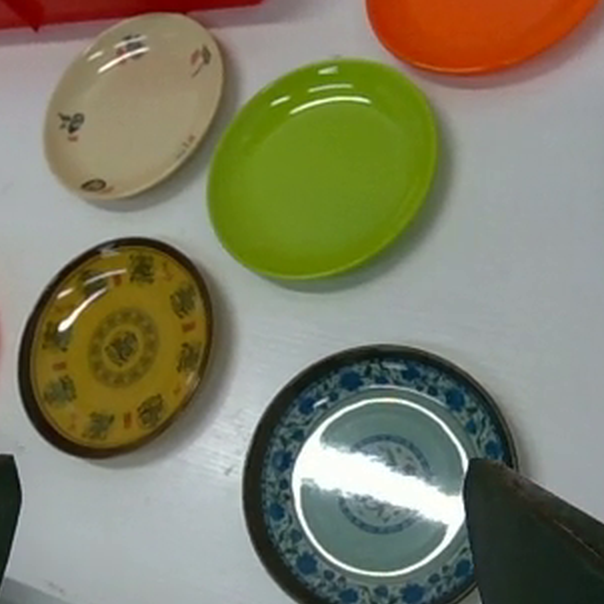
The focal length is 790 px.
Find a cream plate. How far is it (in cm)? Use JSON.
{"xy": [137, 101], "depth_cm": 57.8}
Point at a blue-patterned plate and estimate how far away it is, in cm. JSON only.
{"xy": [363, 449], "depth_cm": 43.7}
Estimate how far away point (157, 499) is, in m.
0.483
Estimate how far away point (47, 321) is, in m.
0.543
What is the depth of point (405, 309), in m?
0.450
